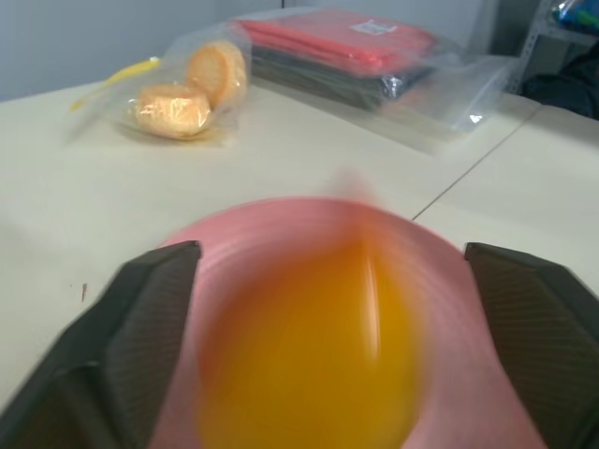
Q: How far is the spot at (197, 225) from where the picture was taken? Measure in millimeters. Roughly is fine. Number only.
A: 219
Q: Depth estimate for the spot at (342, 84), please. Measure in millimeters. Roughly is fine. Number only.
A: 395
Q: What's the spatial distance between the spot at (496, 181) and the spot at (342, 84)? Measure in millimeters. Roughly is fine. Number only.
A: 184
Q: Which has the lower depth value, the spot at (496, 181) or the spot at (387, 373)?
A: spot at (387, 373)
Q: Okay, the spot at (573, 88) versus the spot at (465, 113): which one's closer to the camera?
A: spot at (465, 113)
